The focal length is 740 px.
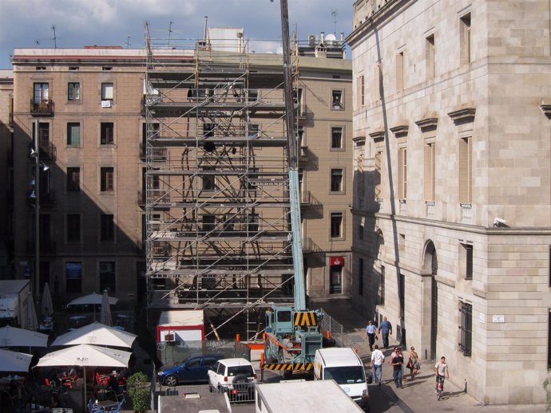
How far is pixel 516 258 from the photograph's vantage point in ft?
75.8

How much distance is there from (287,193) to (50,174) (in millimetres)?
14748

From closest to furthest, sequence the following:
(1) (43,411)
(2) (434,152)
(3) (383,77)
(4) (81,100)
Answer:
(1) (43,411) → (2) (434,152) → (3) (383,77) → (4) (81,100)

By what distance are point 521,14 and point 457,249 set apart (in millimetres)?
8149

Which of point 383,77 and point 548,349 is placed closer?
point 548,349

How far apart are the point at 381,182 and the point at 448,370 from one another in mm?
11570

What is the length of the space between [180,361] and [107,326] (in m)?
3.05

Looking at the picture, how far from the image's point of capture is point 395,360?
25.6 meters

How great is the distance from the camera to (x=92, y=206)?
44.3 m

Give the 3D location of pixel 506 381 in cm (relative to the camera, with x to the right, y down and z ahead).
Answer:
(722, 548, 2302)

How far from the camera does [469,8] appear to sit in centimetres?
2480

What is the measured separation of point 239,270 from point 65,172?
16.5 meters

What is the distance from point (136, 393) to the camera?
2105cm

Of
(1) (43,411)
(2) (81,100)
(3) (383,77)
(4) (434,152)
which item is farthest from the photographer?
(2) (81,100)

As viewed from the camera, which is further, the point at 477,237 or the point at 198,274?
the point at 198,274

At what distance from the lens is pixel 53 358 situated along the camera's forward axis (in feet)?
74.5

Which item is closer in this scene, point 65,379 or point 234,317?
point 65,379

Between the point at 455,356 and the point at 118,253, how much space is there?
24.4 m

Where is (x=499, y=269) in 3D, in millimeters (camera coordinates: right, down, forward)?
(7018, 1989, 23078)

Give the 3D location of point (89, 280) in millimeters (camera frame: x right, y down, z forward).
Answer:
(-11145, 4434, 44219)

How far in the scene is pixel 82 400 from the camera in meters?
23.2

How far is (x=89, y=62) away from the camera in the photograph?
144ft

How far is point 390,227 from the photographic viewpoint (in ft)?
112
